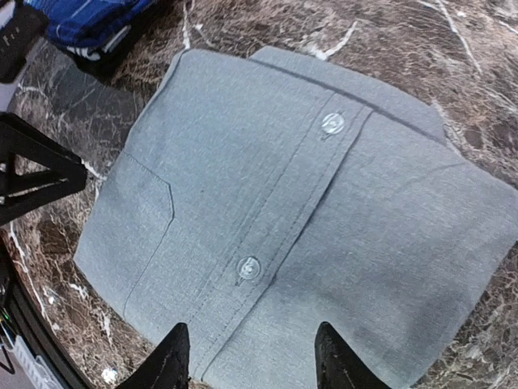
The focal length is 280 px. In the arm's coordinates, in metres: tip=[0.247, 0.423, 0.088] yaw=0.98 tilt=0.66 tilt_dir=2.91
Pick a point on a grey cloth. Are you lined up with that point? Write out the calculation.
Grey cloth: at (378, 235)
Spot straight below the gripper: (278, 305)
Gap right in the image: about 0.055 m
Gap up in the image: about 0.037 m
Image right, in the arm's axes = (cos(yaw), sin(yaw)) = (cos(0.98), sin(0.98)) = (0.557, 0.830)
Image up, in the arm's axes = (-sin(yaw), cos(yaw)) = (-0.830, 0.557)
Move = gap right * image right + gap up * image up = 0.055 * (0.557, 0.830) + 0.037 * (-0.830, 0.557) = (0.000, 0.066) m
Goal = tip + move = (0.247, 0.423) + (0.000, 0.066) = (0.247, 0.489) m
Distance to move = sqrt(0.000^2 + 0.066^2) = 0.066 m
Lined up (within 0.02 m)? 0.066 >= 0.02, so no
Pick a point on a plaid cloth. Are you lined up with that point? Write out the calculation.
Plaid cloth: at (82, 23)
Spot straight below the gripper: (278, 305)
Gap right in the image: about -0.171 m
Gap up in the image: about 0.228 m
Image right, in the arm's axes = (cos(yaw), sin(yaw)) = (cos(0.98), sin(0.98)) = (0.557, 0.830)
Image up, in the arm's axes = (-sin(yaw), cos(yaw)) = (-0.830, 0.557)
Move = gap right * image right + gap up * image up = -0.171 * (0.557, 0.830) + 0.228 * (-0.830, 0.557) = (-0.284, -0.015) m
Goal = tip + move = (0.247, 0.423) + (-0.284, -0.015) = (-0.037, 0.408) m
Distance to move = sqrt((-0.284)^2 + (-0.015)^2) = 0.284 m
Lined up (within 0.02 m)? 0.284 >= 0.02, so no
